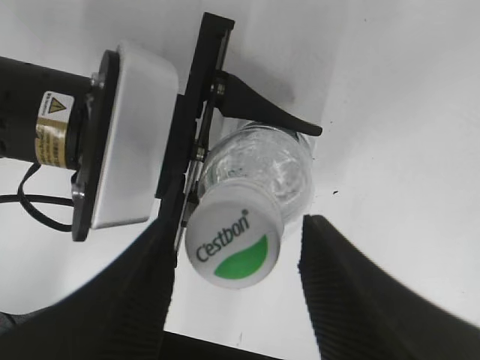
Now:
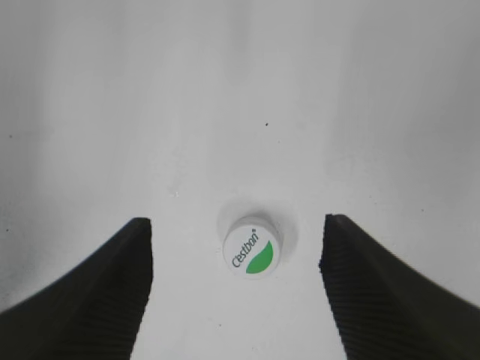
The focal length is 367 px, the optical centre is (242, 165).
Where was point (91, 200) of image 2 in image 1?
[374, 85]
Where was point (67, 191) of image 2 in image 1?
[354, 76]
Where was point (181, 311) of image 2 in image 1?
[434, 180]
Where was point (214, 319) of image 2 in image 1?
[461, 187]
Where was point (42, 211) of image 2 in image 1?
[326, 94]
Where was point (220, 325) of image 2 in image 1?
[464, 191]
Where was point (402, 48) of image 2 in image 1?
out of view
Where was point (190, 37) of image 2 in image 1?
out of view
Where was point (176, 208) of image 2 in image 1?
[453, 92]
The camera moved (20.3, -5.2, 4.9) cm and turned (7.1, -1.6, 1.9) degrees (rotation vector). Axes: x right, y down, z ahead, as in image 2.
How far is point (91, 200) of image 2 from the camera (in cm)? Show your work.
Same point in image 1: (374, 85)
Lens distortion: small
Without the rotation = (374, 85) rotated by (-7.1, 1.6, -1.9) degrees = (381, 127)
Shift in x = 381 − 91 = 290 px
Pixels from centre = 381 − 242 = 139 px
Depth = (focal length × move right − pixels from centre × move ahead) / shift = (367 × 20.3 − 139 × 4.9) / 290 = (7450.1 − 681.1) / 290 = 6769 / 290 = 23.3 cm
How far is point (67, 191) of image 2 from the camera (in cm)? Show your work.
Same point in image 1: (354, 76)
Lens distortion: small
Without the rotation = (354, 76) rotated by (-7.1, 1.6, -1.9) degrees = (360, 119)
Shift in x = 360 − 67 = 293 px
Pixels from centre = 360 − 242 = 118 px
Depth = (focal length × move right − pixels from centre × move ahead) / shift = (367 × 20.3 − 118 × 4.9) / 293 = (7450.1 − 578.2) / 293 = 6871.9 / 293 = 23.5 cm
